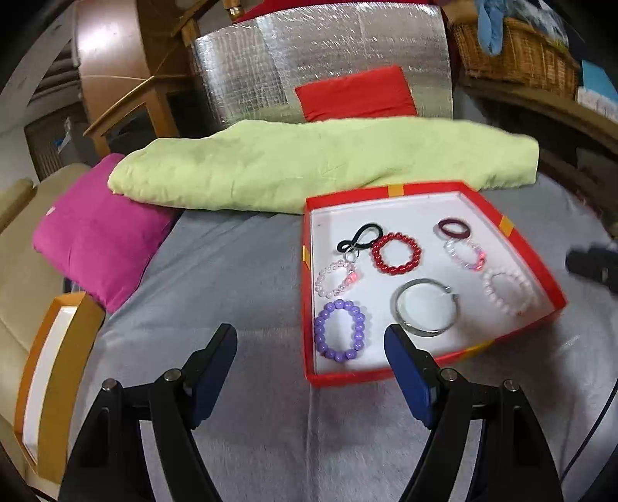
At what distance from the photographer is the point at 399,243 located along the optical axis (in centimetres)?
27.3

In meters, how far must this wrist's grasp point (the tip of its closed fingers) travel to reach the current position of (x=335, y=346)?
0.082

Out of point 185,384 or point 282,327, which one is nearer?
point 185,384

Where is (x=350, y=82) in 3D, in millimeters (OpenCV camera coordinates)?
(149, -644, 646)

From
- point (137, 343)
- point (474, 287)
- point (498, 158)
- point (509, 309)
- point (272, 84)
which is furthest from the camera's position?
point (272, 84)

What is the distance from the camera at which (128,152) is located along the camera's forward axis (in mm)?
670

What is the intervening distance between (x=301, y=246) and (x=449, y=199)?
0.248m

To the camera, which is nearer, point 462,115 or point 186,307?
point 186,307

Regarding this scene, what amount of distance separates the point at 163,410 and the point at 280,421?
0.134 m

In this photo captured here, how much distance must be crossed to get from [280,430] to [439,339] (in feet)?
0.502

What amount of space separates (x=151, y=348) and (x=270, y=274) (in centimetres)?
18.2

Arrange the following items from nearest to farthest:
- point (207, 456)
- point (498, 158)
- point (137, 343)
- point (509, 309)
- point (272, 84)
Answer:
point (207, 456), point (509, 309), point (137, 343), point (498, 158), point (272, 84)

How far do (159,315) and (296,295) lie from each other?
0.190 meters

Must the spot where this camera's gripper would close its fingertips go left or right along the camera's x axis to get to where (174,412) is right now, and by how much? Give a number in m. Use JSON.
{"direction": "left", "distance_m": 0.042}

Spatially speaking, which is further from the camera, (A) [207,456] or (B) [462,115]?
(B) [462,115]

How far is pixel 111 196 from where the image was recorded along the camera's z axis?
1.138ft

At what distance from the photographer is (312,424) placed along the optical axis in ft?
0.503

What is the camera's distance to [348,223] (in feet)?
1.059

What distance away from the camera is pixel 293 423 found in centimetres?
15.7

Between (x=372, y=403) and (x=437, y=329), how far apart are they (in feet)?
0.283

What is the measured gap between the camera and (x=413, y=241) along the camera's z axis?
262mm

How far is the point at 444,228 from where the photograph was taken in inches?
10.21

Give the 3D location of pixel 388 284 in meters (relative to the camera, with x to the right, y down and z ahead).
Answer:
(0.082, 0.020, 0.234)

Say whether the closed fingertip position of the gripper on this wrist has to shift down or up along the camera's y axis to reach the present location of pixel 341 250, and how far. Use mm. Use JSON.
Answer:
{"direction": "up", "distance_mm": 51}

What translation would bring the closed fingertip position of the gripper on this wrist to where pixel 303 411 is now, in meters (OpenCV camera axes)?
(-0.004, 0.082, 0.033)

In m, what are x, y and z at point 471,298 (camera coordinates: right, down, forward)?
(0.161, 0.033, 0.193)

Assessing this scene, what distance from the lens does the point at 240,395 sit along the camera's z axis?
181mm
